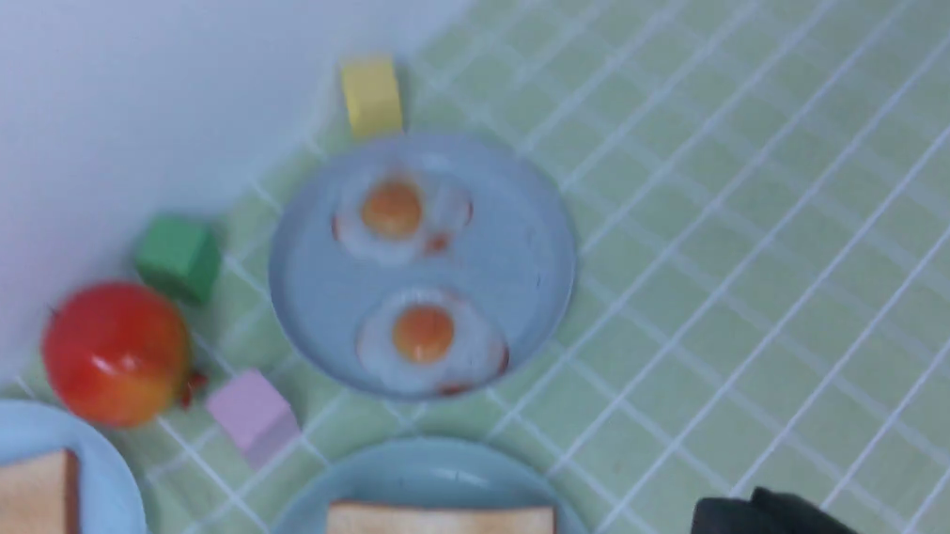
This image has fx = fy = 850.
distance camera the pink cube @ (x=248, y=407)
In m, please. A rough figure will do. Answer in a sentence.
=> In camera coordinates, the pink cube @ (x=248, y=407) has a depth of 0.46 m.
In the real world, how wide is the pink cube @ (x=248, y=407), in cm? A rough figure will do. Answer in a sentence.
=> The real-world width of the pink cube @ (x=248, y=407) is close to 3 cm.
